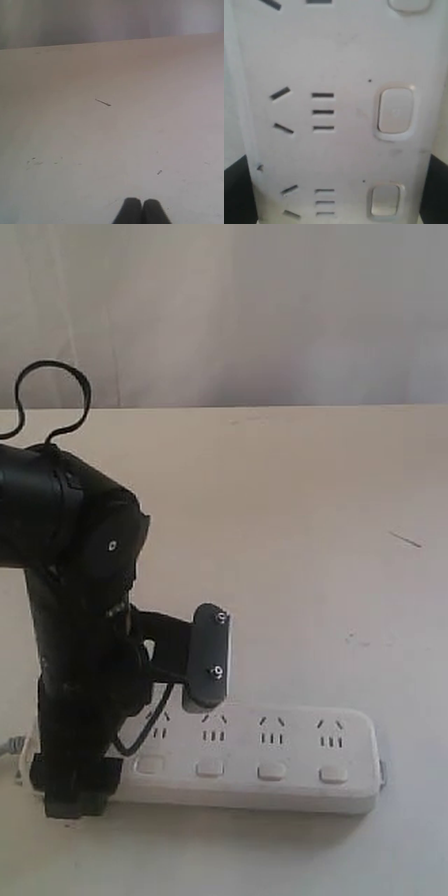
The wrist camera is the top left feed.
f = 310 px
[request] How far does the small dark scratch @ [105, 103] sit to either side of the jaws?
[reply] 2.0 inches left
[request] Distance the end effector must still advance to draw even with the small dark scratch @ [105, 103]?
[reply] about 13.7 inches
